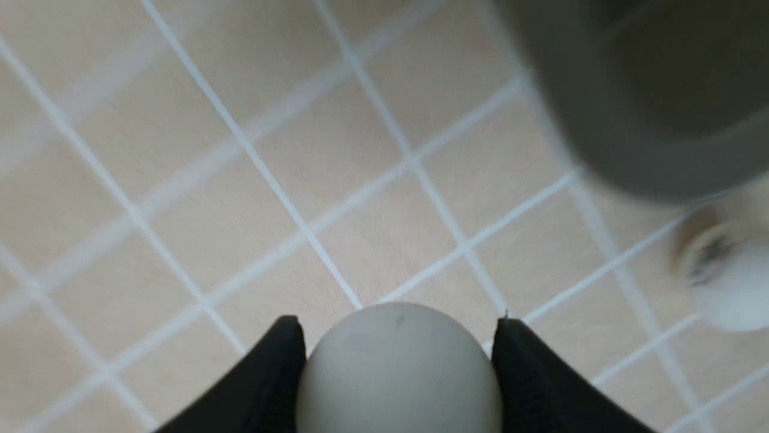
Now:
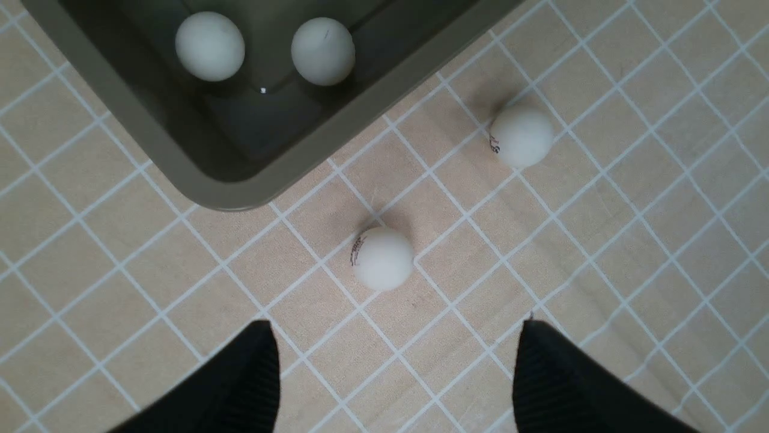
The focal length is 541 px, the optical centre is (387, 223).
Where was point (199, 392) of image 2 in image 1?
on the gripper
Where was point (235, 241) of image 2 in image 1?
[492, 209]
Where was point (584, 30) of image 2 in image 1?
out of view
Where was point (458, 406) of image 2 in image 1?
out of view
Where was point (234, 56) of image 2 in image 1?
out of view
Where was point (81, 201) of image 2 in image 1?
[250, 113]
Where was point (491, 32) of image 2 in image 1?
out of view
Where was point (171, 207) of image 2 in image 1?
[397, 140]
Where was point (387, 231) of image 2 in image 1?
out of view
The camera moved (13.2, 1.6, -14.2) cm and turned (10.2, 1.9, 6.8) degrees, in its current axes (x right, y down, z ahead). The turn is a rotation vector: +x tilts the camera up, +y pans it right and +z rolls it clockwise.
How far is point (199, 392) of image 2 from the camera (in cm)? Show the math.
In image 1: it moves with the camera, so can't triangulate
Estimated depth ≈ 8.4 cm
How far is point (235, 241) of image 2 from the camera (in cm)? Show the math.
In image 1: (492, 209)
Lens distortion: small
Without the rotation = (492, 209) rotated by (-10.2, -1.9, -6.8) degrees = (478, 294)
Disparity in x = 478 - 235 = 243 px
Pixels from centre = 478 - 387 = 91 px
Depth = (focal length × move right - pixels from centre × move ahead) / disparity = (541 × 13.2 - 91 × (-14.2)) / 243 = (7141.2 - (-1292.2)) / 243 = 8433.4 / 243 = 34.7 cm
